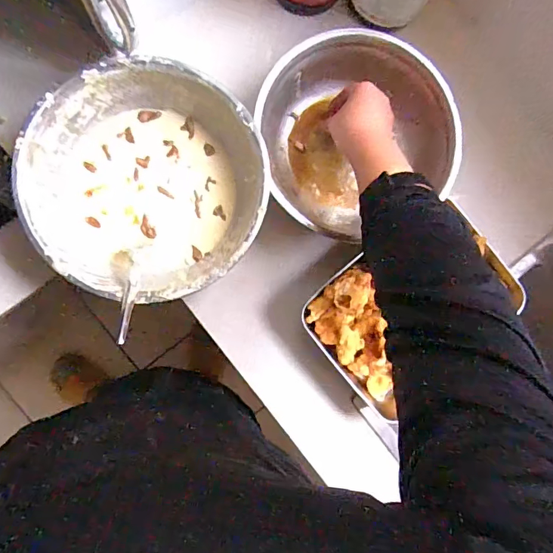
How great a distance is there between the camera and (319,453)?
55.4cm

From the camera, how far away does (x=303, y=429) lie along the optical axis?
562 millimetres

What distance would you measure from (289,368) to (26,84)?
0.474 metres

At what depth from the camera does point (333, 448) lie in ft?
1.807

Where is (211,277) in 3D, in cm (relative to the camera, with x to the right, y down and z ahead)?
(-7.1, 0.1, 49.1)

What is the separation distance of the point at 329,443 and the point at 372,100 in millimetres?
409

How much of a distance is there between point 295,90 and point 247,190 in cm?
14.3

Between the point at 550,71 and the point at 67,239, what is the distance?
624 millimetres

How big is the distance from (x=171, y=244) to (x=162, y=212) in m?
0.041

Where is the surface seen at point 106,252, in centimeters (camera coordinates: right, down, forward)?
(-19.6, -2.7, 52.2)

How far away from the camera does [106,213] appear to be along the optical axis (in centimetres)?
53.1

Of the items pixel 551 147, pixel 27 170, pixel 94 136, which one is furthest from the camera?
pixel 551 147

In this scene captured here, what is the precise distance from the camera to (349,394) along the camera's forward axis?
0.558 metres

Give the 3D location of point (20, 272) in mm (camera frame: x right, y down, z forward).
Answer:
(-305, -5, 543)

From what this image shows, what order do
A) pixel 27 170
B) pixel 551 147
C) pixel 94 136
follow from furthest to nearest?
pixel 551 147 → pixel 94 136 → pixel 27 170

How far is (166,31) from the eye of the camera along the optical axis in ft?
1.795

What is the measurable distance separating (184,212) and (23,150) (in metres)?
0.176

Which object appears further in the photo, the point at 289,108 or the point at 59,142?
the point at 289,108

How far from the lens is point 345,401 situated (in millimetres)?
558

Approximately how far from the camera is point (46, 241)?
47.4 centimetres

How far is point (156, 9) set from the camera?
533mm

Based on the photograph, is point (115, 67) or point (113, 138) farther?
point (113, 138)

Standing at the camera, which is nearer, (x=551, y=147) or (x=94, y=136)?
(x=94, y=136)
